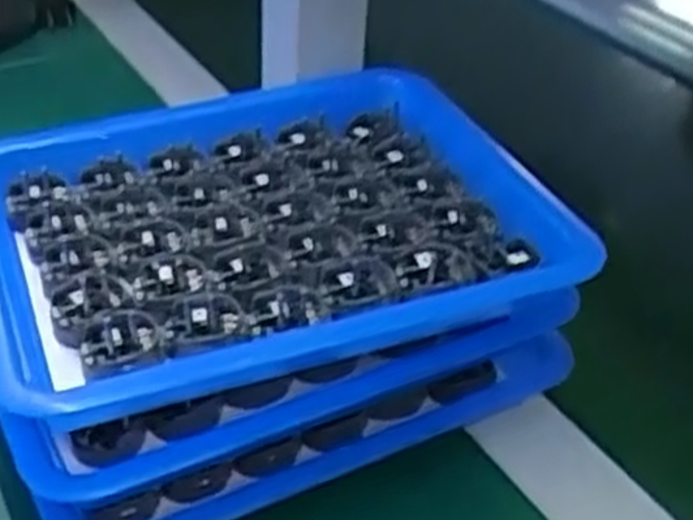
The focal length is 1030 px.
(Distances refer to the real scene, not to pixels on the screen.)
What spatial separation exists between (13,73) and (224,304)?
42.0 centimetres

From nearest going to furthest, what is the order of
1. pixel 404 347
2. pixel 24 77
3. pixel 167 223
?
pixel 404 347 < pixel 167 223 < pixel 24 77

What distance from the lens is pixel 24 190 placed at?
16.65 inches

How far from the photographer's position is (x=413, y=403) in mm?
409

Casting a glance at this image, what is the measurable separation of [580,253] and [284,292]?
0.104 meters

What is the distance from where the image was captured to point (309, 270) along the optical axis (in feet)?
1.249

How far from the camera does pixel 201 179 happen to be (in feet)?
1.416

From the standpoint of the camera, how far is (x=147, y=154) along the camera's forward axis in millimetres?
442

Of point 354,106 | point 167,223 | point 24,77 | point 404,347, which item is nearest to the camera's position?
point 404,347

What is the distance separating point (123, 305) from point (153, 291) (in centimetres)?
1.3

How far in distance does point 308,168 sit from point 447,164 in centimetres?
5.9

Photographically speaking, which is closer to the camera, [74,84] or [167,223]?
[167,223]

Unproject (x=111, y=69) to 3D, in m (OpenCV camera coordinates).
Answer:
(-0.165, -0.134, 0.714)

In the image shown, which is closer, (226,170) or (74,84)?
(226,170)

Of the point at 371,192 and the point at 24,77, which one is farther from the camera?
the point at 24,77

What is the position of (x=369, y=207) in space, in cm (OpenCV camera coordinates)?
(0.9, -2.1, 41.5)

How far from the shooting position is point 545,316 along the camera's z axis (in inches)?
15.04

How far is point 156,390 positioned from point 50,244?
11.0cm

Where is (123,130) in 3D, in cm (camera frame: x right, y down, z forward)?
(-9.7, -5.6, 44.3)

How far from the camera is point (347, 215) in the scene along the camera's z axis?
411 millimetres

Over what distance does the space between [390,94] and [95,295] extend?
0.174m

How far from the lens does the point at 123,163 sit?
0.438 meters

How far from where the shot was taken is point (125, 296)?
1.205ft
